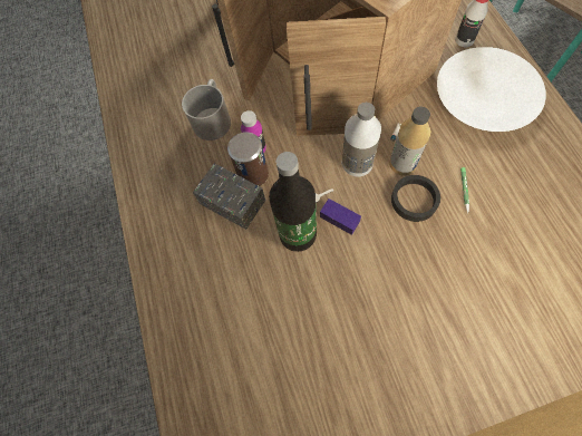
Operator: At what distance from the camera does the bottle at (473, 18) appear? Answer in mm. Just the number.
Robot: 927
Operator: Which one is deeper in the image, the block at (340, 216) or the spot at (475, 61)?
Robot: spot at (475, 61)
Operator: What depth does the camera see the spot at (199, 344) at? Answer in mm. Just the number.
Robot: 792
Operator: Find the distance between the spot at (299, 263) and the camera. Answer in mm. Just the number.
Robot: 836
